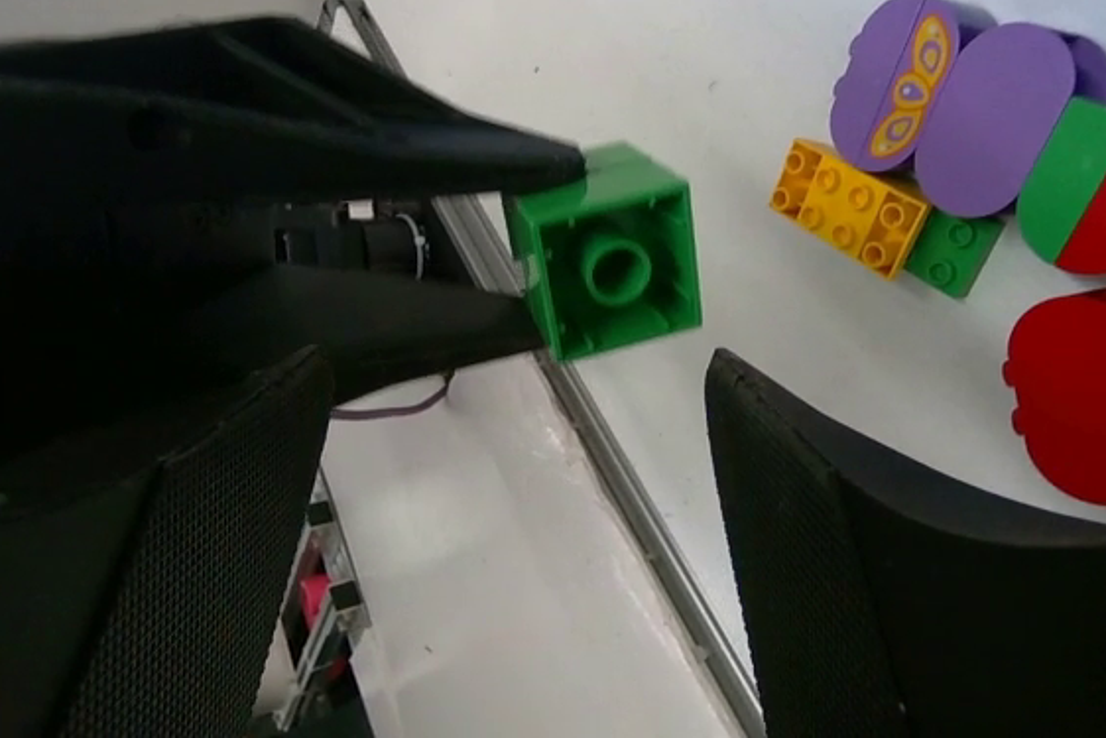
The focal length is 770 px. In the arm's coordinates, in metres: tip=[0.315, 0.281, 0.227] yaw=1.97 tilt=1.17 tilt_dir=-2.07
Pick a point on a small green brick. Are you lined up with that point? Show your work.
Small green brick: at (953, 246)
Going straight down, the gripper lands at: (567, 357)
Gap right in the picture: about -0.023 m (measured parallel to the ground, though from here the point appears right of the landing spot)
Gap up in the picture: about 0.018 m
Picture right, in the arm's axes = (cos(yaw), sin(yaw)) = (cos(1.97), sin(1.97)) = (-0.389, 0.921)
Picture up, in the arm's axes = (-sin(yaw), cos(yaw)) = (-0.921, -0.389)
Move = gap right * picture right + gap up * picture up = -0.023 * (-0.389, 0.921) + 0.018 * (-0.921, -0.389) = (-0.008, -0.028) m
New position = tip + move = (0.315, 0.281) + (-0.008, -0.028) = (0.307, 0.253) m
Length of the move = sqrt((-0.008)^2 + (-0.028)^2) = 0.029 m
Lined up (within 0.02 m)? 0.029 >= 0.02, so no
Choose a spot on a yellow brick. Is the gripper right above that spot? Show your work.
Yellow brick: at (870, 217)
Going straight down, the gripper lands at: (567, 357)
Gap right in the picture: about -0.045 m (measured parallel to the ground, though from here the point appears right of the landing spot)
Gap up in the picture: about 0.029 m
Picture right, in the arm's axes = (cos(yaw), sin(yaw)) = (cos(1.97), sin(1.97)) = (-0.389, 0.921)
Picture up, in the arm's axes = (-sin(yaw), cos(yaw)) = (-0.921, -0.389)
Move = gap right * picture right + gap up * picture up = -0.045 * (-0.389, 0.921) + 0.029 * (-0.921, -0.389) = (-0.009, -0.053) m
New position = tip + move = (0.315, 0.281) + (-0.009, -0.053) = (0.306, 0.228) m
Length of the move = sqrt((-0.009)^2 + (-0.053)^2) = 0.054 m
Lined up (within 0.02 m)? 0.054 >= 0.02, so no
